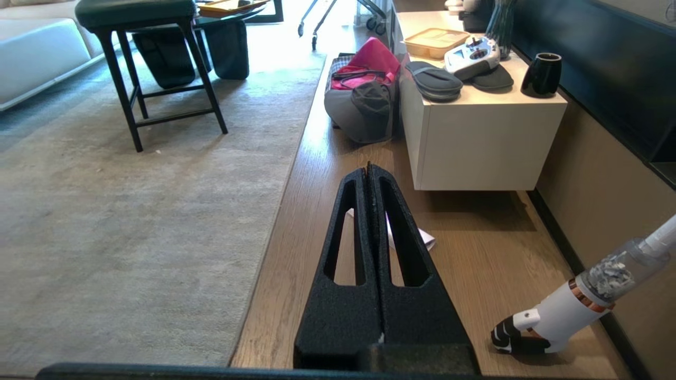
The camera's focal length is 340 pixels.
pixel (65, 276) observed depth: 102.2 centimetres
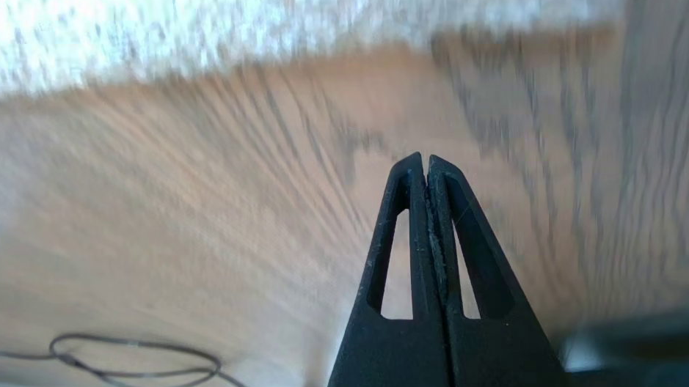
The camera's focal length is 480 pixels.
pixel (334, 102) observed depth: 17.2 centimetres
